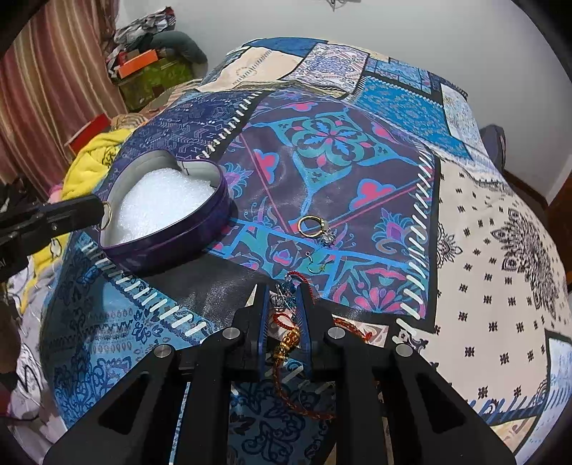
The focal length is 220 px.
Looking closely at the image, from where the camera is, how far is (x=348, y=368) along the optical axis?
0.197ft

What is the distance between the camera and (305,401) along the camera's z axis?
9.7cm

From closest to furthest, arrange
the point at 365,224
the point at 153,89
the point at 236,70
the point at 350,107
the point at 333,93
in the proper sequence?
1. the point at 365,224
2. the point at 350,107
3. the point at 333,93
4. the point at 236,70
5. the point at 153,89

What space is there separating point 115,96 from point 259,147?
1881mm

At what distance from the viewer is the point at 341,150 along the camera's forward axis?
0.565 feet

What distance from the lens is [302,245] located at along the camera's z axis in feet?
0.494

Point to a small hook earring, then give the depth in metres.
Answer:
(316, 267), 0.140 metres

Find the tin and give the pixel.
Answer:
[179,240]

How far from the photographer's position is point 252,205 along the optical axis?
0.563 feet

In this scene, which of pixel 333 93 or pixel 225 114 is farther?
pixel 333 93

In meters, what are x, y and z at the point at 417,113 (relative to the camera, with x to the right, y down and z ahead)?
(0.303, -0.269, 0.356)

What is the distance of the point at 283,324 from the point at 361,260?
6.5cm

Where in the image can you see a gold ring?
(310, 226)

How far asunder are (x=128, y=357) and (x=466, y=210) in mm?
273

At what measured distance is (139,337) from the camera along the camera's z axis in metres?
0.110

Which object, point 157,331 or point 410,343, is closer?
point 410,343

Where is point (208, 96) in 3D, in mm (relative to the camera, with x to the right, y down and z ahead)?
(-100, -200, 258)

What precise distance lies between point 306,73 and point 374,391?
61.0 centimetres

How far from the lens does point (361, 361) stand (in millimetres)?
62

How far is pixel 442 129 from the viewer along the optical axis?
0.332 meters
